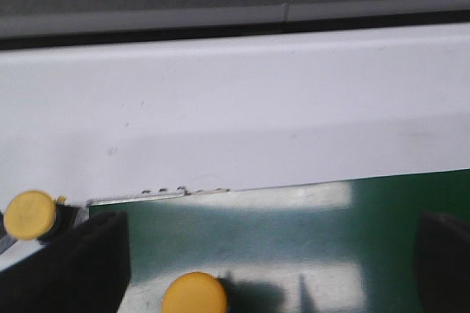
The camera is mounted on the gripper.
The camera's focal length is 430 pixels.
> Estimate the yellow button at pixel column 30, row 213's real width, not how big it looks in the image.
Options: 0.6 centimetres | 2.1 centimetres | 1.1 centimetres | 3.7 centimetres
3.7 centimetres
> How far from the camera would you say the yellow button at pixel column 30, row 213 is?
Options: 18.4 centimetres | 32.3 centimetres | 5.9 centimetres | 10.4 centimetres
32.3 centimetres
